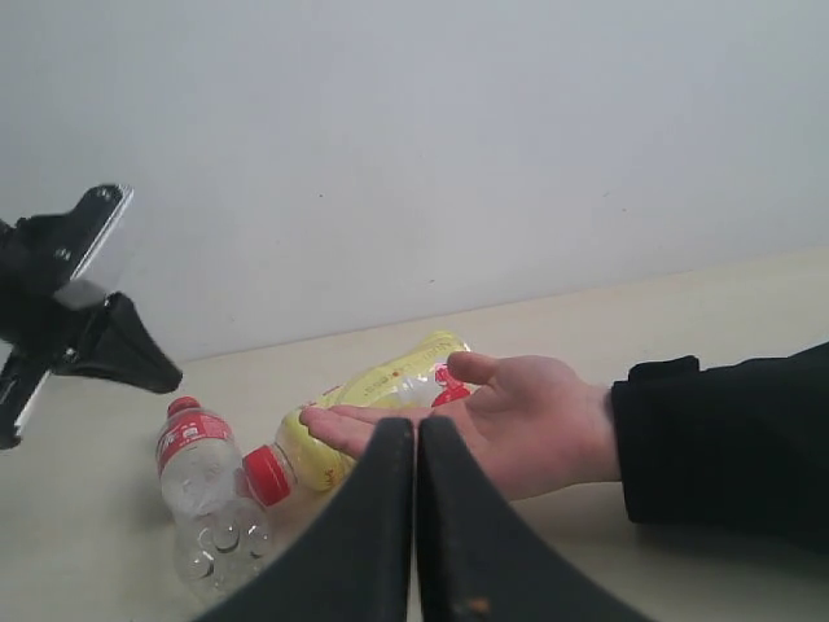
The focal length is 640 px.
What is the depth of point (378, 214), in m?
0.67
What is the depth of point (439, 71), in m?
0.60
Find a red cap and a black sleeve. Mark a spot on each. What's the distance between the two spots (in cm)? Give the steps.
Red cap: pixel (266, 473), depth: about 46.0 cm
Black sleeve: pixel (723, 446), depth: about 28.2 cm
Difference in the image plane: about 24.9 cm
Depth difference = 46.0 - 28.2 = 17.8 cm
Distance = sqrt(difference in the image plane^2 + depth difference^2) = sqrt(24.9^2 + 17.8^2) = 30.6 cm
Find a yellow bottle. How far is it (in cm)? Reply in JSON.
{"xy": [416, 379], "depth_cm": 50.5}
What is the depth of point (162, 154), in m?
0.67
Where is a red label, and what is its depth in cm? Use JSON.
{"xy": [194, 426], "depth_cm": 50.3}
